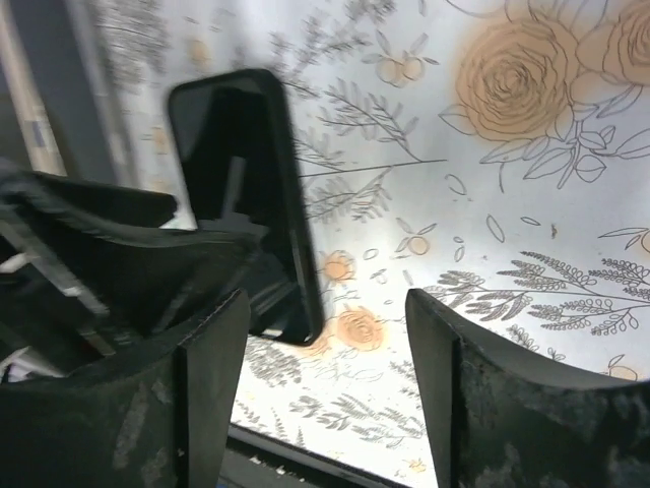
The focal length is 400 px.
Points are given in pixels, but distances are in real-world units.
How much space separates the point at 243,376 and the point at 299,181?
166mm

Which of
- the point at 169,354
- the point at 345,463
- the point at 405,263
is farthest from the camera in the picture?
the point at 345,463

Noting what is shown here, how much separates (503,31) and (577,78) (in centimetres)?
3.0

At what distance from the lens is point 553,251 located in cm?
15.9

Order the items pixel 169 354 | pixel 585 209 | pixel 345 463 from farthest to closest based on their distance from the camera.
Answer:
pixel 345 463
pixel 585 209
pixel 169 354

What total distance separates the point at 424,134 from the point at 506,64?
3.9cm

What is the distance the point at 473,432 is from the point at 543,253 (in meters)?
0.104

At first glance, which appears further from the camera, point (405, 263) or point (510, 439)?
point (405, 263)

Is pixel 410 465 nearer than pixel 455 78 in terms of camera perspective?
No

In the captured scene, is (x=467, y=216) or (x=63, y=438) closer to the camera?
(x=63, y=438)

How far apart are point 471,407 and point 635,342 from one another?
118mm

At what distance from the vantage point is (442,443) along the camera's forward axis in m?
0.105

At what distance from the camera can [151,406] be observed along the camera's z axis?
0.234 feet

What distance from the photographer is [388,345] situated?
218 mm

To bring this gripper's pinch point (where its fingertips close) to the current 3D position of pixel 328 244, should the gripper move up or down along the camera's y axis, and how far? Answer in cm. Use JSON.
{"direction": "up", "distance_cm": 2.1}

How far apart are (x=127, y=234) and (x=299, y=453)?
23.6 centimetres

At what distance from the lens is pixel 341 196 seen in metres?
0.196

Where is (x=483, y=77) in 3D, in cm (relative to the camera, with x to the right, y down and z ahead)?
(5.8, -6.4, 14.7)

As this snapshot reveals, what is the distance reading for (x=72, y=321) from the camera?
0.144 meters

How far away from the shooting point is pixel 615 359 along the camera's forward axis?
0.163 meters

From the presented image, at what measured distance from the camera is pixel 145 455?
2.74 inches

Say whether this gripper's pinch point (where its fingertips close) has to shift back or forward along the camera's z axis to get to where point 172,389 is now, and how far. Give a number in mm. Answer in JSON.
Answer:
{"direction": "back", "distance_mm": 69}

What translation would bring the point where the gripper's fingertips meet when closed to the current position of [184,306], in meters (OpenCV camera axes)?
(-0.060, 0.006, 0.021)

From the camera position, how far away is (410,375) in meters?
0.219

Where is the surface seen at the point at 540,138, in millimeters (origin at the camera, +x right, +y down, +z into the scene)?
(78, -41, 146)

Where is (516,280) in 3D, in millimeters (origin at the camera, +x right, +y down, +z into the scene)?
(81, 14, 170)

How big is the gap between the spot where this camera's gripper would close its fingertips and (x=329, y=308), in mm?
81
